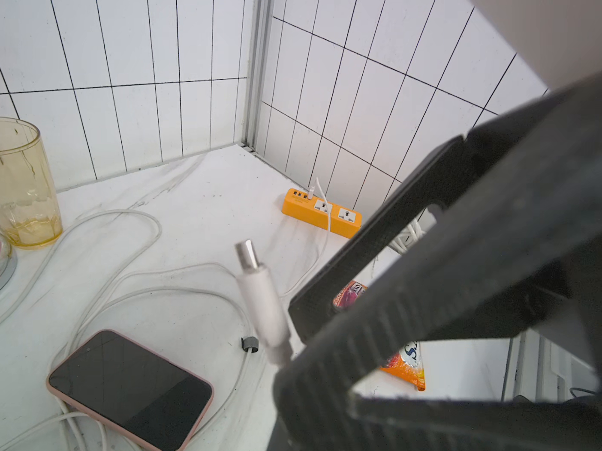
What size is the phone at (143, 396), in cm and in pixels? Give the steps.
Actual span ≈ 14.2 cm
Edges: (71, 354), (197, 427)
Span in pixels = sqrt((197 - 71)^2 + (427 - 354)^2) = 146 px
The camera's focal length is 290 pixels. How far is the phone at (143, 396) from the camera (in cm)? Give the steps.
Distance = focal length * actual span / span in pixels = 290 * 14.2 / 146 = 28.2 cm
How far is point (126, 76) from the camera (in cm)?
49.2
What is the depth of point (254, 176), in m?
0.616
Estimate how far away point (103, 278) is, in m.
0.369
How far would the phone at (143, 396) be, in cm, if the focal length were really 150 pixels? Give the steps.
Distance = focal length * actual span / span in pixels = 150 * 14.2 / 146 = 14.6 cm
